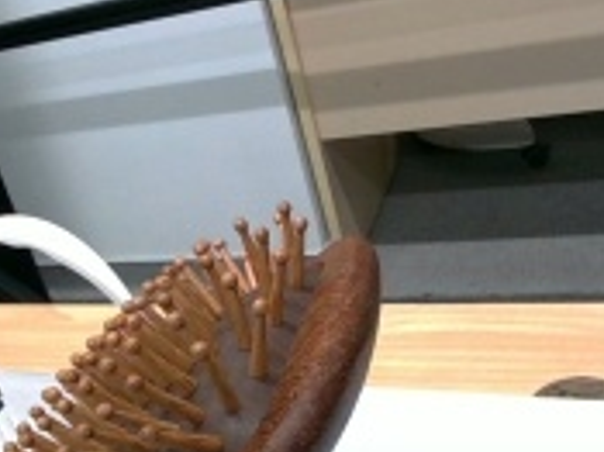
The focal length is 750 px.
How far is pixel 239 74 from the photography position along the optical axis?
1420 mm

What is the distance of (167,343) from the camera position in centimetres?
14.2

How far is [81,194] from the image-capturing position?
5.483 feet

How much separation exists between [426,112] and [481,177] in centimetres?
51.0

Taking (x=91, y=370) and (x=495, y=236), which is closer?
(x=91, y=370)

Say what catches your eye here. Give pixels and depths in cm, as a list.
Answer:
- basket [46,243]: 21.1 cm

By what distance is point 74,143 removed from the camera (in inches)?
63.20

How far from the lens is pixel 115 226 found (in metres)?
1.69

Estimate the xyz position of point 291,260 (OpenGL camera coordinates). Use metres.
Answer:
(-0.002, -0.007, -0.156)

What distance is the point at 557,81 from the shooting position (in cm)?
129.5

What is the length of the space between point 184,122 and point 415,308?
1.14 meters

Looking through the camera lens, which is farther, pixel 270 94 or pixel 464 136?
pixel 464 136

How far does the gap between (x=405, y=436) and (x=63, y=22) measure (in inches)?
39.10

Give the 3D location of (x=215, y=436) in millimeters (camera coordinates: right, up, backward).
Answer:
(-14, -35, -123)

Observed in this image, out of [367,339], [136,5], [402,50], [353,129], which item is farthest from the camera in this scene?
[353,129]

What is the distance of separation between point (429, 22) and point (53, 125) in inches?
32.58

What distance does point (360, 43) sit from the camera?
1344 millimetres

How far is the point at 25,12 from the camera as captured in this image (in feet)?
4.76
